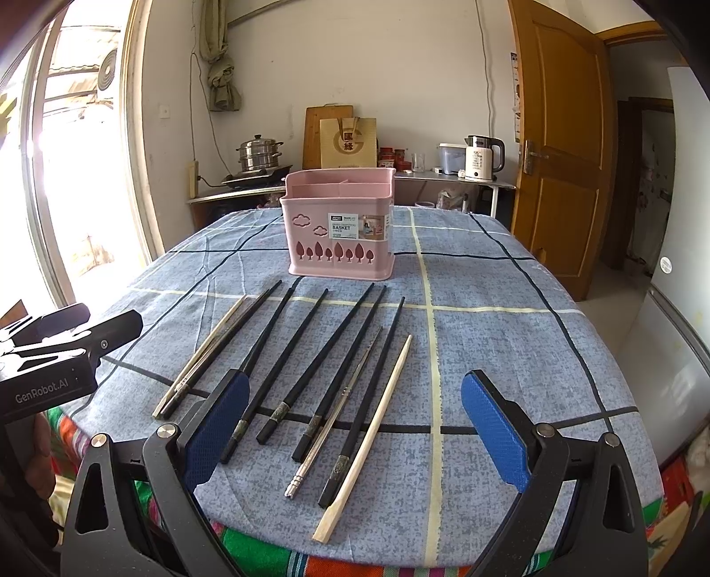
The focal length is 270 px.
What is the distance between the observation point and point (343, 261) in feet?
1.191

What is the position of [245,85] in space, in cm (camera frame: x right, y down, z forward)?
(-75.4, -148.0, 136.6)

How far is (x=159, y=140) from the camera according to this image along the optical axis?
102.4cm

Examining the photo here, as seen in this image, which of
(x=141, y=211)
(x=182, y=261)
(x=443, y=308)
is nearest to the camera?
(x=443, y=308)

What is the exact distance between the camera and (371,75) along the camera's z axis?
1294mm

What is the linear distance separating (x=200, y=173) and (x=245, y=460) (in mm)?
1786

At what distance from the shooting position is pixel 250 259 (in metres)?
0.437

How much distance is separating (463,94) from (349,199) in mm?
1655

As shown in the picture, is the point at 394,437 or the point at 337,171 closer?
the point at 394,437

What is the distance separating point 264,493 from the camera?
13.2 centimetres

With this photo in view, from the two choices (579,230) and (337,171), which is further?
(579,230)

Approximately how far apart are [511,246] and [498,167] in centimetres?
97.5

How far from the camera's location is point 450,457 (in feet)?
0.486

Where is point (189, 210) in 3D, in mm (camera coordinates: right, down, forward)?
(-995, -533, 1383)

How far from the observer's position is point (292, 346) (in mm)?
253

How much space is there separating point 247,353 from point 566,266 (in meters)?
1.856

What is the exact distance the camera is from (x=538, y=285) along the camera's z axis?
323 millimetres
